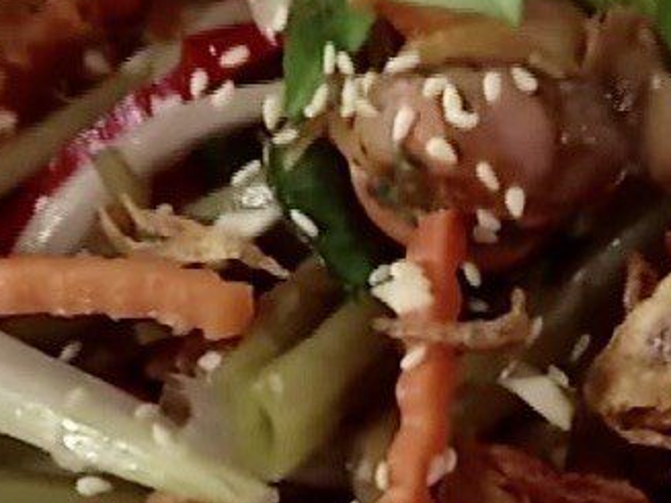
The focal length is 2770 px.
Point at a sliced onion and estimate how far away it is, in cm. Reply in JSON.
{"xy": [140, 159], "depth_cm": 31.7}
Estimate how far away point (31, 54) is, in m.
0.329
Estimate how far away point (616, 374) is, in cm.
29.1
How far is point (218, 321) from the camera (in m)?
0.294
